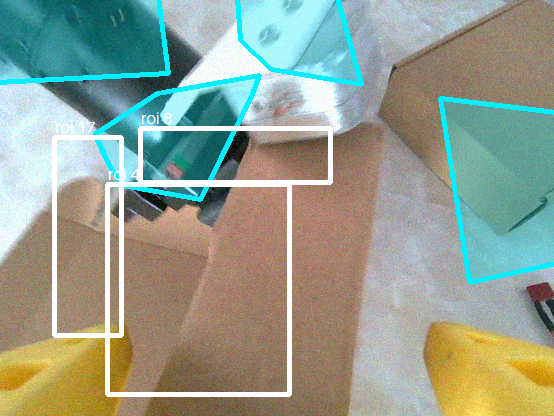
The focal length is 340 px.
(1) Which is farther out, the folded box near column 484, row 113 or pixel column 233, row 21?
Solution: pixel column 233, row 21
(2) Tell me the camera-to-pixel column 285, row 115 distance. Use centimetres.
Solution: 10.8 centimeters
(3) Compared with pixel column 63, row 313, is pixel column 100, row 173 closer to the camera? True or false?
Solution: false
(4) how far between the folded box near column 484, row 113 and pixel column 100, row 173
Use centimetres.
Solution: 33.0 centimeters
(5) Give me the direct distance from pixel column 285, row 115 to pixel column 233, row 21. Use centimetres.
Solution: 35.9 centimeters
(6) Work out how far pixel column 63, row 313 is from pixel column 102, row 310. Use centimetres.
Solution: 3.2 centimeters
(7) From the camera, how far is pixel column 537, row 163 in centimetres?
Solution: 22.5 centimeters
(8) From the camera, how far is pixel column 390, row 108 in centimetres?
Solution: 30.0 centimeters
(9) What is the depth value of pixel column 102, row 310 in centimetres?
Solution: 26.1 centimeters
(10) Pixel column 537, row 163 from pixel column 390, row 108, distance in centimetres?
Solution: 12.1 centimeters
